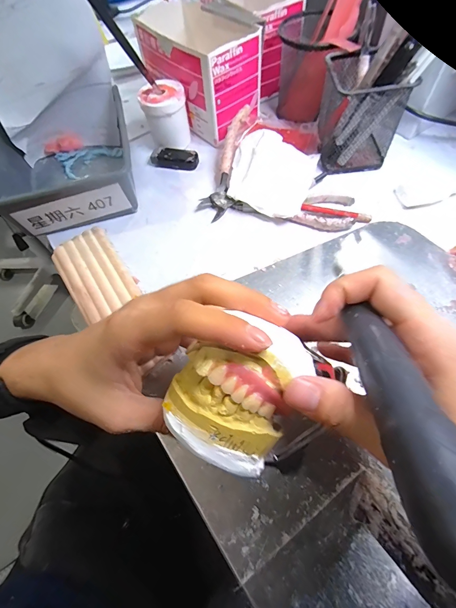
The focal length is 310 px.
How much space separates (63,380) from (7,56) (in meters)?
0.374

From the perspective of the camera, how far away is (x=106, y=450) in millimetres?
448

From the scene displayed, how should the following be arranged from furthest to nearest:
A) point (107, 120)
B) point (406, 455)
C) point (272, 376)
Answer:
point (107, 120)
point (272, 376)
point (406, 455)

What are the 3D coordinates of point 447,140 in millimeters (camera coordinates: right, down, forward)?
(280, -208, 394)

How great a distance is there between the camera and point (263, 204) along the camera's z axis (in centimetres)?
34.0

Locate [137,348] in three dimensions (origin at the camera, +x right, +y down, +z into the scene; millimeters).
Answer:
(-48, 23, 164)

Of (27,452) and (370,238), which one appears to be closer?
(370,238)

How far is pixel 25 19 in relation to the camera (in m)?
0.325

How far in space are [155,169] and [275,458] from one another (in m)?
0.370

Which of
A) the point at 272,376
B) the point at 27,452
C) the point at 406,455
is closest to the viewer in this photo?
the point at 406,455

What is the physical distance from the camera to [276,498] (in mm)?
225

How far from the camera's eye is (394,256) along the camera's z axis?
313mm

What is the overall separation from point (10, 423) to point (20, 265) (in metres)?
0.664

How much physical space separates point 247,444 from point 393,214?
1.003 ft

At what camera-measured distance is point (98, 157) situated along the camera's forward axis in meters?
0.415

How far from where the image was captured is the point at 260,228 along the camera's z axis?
0.346m

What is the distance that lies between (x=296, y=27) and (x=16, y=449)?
4.552ft

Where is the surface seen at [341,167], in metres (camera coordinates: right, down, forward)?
(0.137, -0.165, 0.372)

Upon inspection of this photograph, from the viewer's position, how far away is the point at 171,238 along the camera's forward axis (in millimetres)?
350

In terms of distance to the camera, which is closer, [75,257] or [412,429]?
[412,429]

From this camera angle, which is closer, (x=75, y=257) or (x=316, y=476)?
(x=316, y=476)

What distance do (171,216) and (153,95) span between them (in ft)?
0.476

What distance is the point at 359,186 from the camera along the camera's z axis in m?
0.364
